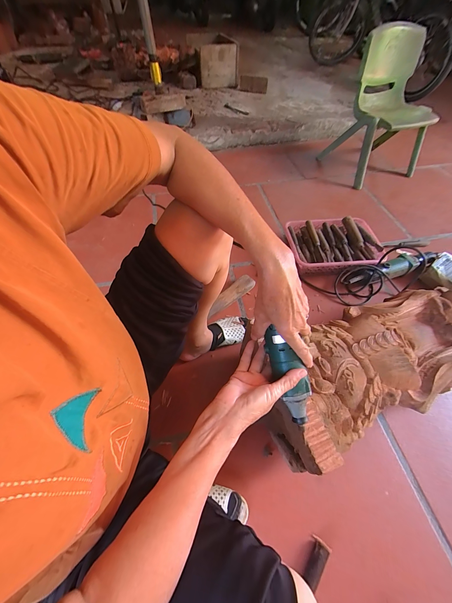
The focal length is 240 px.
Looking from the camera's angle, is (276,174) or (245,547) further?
(276,174)

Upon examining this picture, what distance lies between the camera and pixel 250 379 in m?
0.384

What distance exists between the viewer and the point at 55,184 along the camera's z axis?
212 mm

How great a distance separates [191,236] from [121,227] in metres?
0.829

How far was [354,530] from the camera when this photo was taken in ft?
1.638

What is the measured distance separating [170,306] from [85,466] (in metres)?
0.216

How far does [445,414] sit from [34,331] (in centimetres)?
87.1

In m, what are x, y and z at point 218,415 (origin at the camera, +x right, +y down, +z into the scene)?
(-0.010, 0.148, 0.315)

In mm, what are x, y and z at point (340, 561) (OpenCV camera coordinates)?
(222, 502, 470)

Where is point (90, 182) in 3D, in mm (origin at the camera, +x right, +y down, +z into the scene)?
(-135, -120, 244)

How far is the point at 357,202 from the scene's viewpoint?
1.138 meters

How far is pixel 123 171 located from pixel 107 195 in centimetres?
3.3

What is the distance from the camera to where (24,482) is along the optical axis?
17.8 cm

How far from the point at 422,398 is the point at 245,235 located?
52.8 centimetres

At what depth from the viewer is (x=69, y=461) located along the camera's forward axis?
21.9 cm

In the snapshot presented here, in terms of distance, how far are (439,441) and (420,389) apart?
0.205 m

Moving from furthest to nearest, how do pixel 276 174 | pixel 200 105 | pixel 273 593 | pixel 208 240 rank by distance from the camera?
pixel 200 105, pixel 276 174, pixel 208 240, pixel 273 593

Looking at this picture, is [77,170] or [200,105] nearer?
[77,170]

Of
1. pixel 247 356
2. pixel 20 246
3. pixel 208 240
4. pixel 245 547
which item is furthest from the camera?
pixel 247 356

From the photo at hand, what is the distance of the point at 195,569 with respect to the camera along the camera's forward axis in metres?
0.238

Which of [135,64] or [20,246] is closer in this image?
[20,246]

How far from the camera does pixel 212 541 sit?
255 mm

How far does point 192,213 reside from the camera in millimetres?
332
